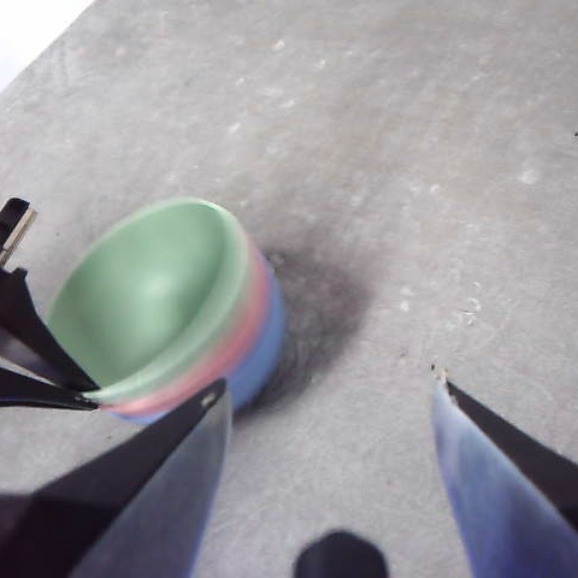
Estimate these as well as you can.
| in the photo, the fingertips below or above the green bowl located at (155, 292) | below |
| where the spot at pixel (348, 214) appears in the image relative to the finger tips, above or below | above |
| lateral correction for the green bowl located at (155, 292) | left |
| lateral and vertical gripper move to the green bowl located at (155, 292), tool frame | 0.131 metres to the left, 0.077 metres down |
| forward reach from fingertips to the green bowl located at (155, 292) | 0.261 metres |
